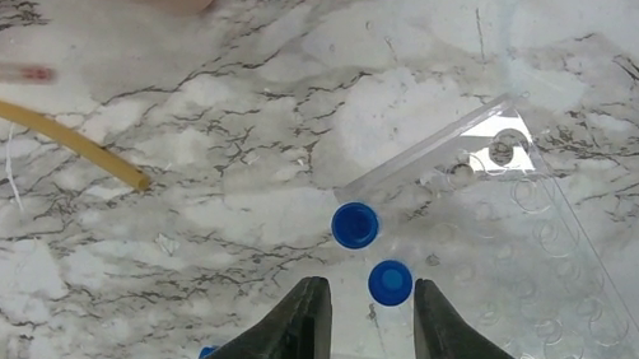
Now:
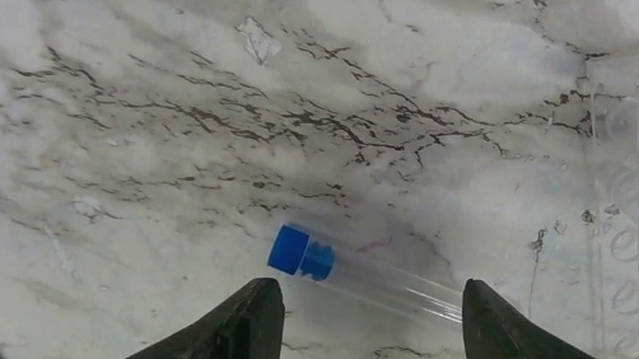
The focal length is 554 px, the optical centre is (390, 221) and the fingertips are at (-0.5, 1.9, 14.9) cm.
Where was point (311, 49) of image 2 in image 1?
[195, 239]
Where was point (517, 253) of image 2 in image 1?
[362, 325]
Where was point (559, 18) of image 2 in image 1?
[323, 176]
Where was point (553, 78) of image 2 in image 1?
[334, 208]
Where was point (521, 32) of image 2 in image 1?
[305, 191]
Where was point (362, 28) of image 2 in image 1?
[218, 219]
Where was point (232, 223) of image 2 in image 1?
[180, 356]
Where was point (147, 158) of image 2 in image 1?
[124, 329]
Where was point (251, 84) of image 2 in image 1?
[169, 268]
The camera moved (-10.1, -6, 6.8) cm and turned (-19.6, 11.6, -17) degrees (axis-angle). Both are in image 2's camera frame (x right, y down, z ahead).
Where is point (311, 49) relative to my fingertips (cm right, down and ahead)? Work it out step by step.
Match in image 1: (195, 239)
Lens distortion: small
Without the rotation = (195, 239) rotated by (19.6, -11.6, 17) degrees = (73, -52)
Disparity in x = 73 - 311 = -238 px
Pixels from centre = 73 - 390 = -317 px
Depth = (focal length * move right - pixels from centre * move ahead) / disparity = (554 * (-10.1) - (-317) * 6.8) / (-238) = (-5595.4 - (-2155.6)) / (-238) = -3439.8 / (-238) = 14.5 cm
Right of the camera = (x - centre x) * depth / focal length = (311 - 390) * 14.5 / 554 = -2.1 cm
Down from the camera = (y - centre y) * depth / focal length = (49 - 221) * 14.5 / 554 = -4.5 cm
Offset = (right, down, depth) - fingertips = (-2.1, -4.5, 14.5) - (-0.5, 1.9, 14.9) = (-1.6, -6.4, -0.4) cm
Would closing now pinch that exact spot? no
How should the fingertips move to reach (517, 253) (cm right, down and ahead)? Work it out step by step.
Match in image 1: (362, 325)
Lens distortion: small
Without the rotation = (362, 325) rotated by (19.6, -11.6, 17) degrees = (246, 106)
Disparity in x = 246 - 517 = -271 px
Pixels from centre = 246 - 390 = -144 px
Depth = (focal length * move right - pixels from centre * move ahead) / disparity = (554 * (-10.1) - (-144) * 6.8) / (-271) = (-5595.4 - (-979.2)) / (-271) = -4616.2 / (-271) = 17.0 cm
Right of the camera = (x - centre x) * depth / focal length = (517 - 390) * 17.0 / 554 = 3.9 cm
Down from the camera = (y - centre y) * depth / focal length = (253 - 221) * 17.0 / 554 = 1.0 cm
Offset = (right, down, depth) - fingertips = (3.9, 1.0, 17.0) - (-0.5, 1.9, 14.9) = (4.4, -0.9, 2.1) cm
Would closing now pinch that exact spot? no
